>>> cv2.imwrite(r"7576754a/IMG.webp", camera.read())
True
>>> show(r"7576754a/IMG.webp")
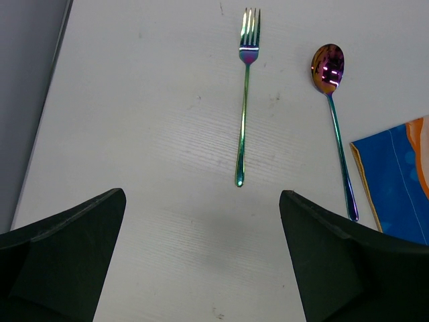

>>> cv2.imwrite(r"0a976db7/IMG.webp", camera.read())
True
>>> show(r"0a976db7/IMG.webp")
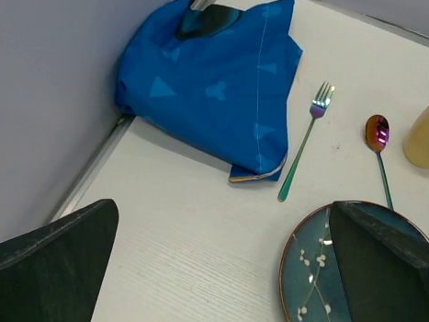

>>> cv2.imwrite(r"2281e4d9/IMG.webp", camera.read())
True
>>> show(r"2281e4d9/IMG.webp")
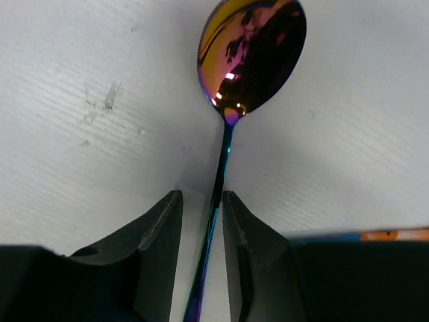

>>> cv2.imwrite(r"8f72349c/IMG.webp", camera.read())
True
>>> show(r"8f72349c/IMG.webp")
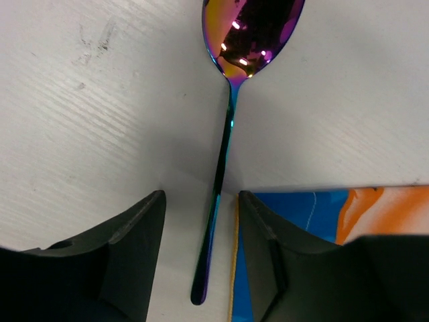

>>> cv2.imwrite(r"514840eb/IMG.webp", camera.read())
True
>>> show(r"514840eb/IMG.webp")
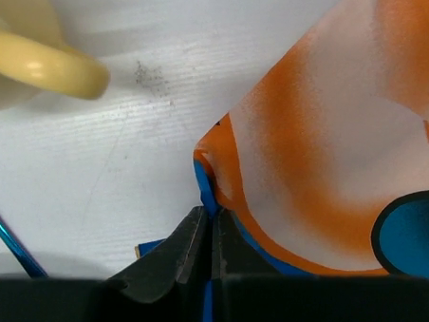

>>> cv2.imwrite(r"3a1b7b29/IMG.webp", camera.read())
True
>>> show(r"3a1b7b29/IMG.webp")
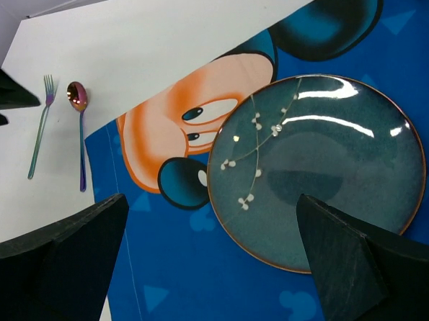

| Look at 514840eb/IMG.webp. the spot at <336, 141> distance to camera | 19.9 cm |
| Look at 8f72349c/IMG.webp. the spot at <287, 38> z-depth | 11.5 cm |
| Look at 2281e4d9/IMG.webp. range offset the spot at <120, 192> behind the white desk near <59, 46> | 2.9 cm |
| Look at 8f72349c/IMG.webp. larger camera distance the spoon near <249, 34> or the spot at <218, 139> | The spot at <218, 139> |
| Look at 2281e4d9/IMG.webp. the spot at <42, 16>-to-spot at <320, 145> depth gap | 3.2 cm |
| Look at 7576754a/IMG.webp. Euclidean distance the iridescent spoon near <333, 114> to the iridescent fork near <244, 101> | 10.7 cm |
